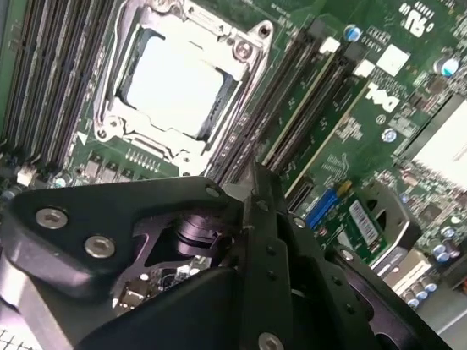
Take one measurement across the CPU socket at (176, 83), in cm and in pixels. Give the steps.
True size ≈ 7.8 cm
Edge pixels: (107, 64), (246, 104)
Size in pixels = √((246 - 107)² + (104 - 64)²) = 145 px
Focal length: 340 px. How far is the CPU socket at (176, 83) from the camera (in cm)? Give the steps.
Depth = focal length · true size / size in pixels = 340 · 7.8 / 145 = 18.3 cm
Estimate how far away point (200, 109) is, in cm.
18.5
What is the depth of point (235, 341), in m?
0.064
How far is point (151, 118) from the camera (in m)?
0.189
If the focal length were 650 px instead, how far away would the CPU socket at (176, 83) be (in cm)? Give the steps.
Depth = focal length · true size / size in pixels = 650 · 7.8 / 145 = 35.0 cm
